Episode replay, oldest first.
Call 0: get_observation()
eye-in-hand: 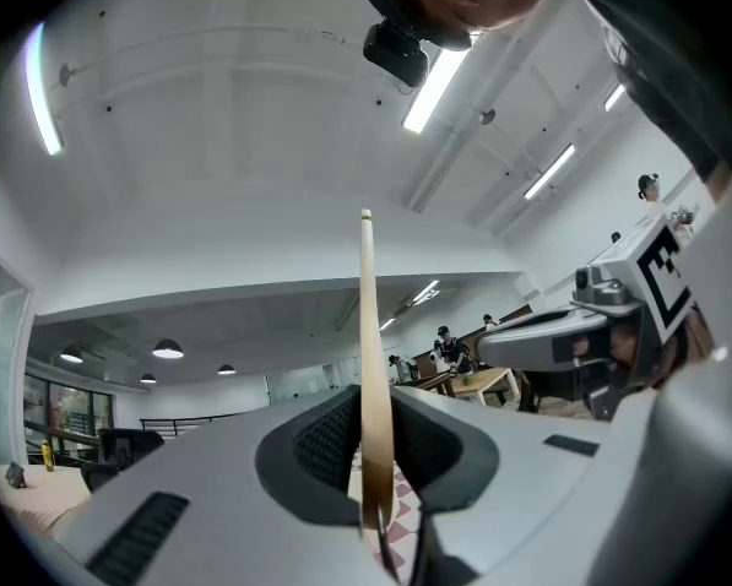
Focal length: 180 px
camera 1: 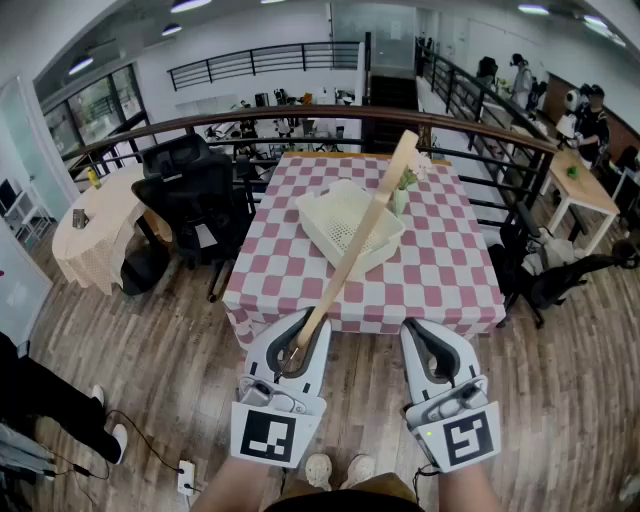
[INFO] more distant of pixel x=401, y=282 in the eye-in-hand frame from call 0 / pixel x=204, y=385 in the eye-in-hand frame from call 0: pixel x=204, y=385 in the eye-in-hand frame from call 0
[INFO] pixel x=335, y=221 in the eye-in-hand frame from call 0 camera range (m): 2.20
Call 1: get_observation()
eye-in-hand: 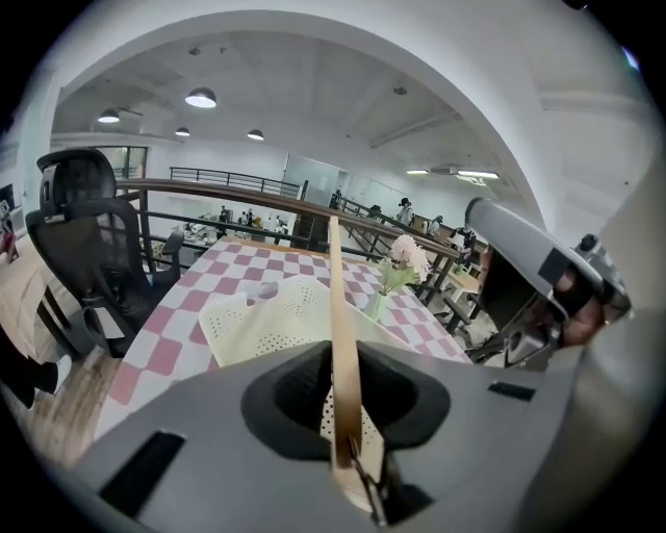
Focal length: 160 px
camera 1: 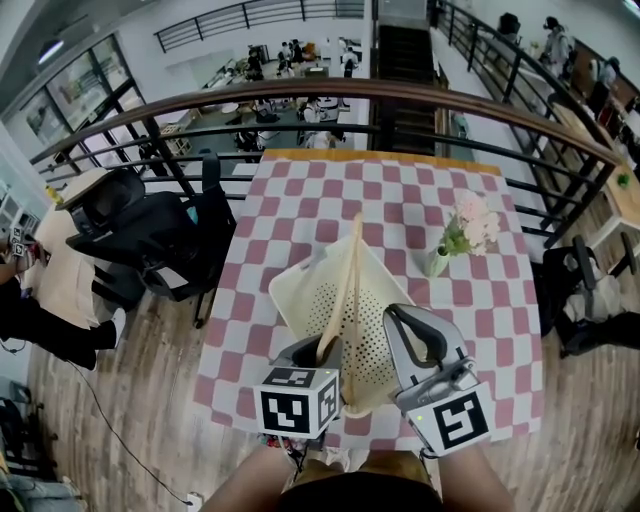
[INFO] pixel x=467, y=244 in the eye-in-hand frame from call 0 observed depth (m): 3.13
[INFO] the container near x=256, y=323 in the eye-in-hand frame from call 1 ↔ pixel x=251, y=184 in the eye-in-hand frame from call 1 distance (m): 6.99
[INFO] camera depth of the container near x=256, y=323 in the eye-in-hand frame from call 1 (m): 0.33
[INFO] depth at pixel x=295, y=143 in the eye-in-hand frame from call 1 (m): 4.76
